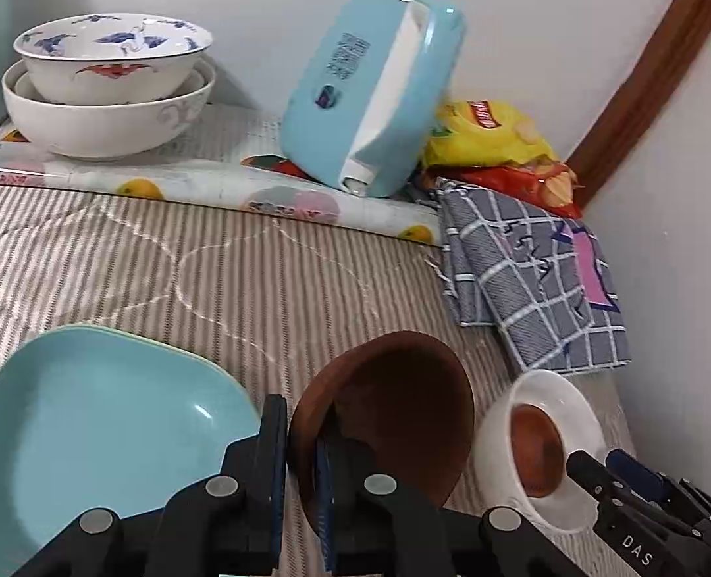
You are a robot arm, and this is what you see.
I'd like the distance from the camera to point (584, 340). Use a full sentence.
The z-distance from the camera to point (584, 340) is 40.3cm.

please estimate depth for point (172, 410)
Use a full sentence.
The depth of point (172, 410) is 19.0cm.

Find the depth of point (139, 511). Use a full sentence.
Along the camera's viewing axis, point (139, 511) is 15.5cm out.

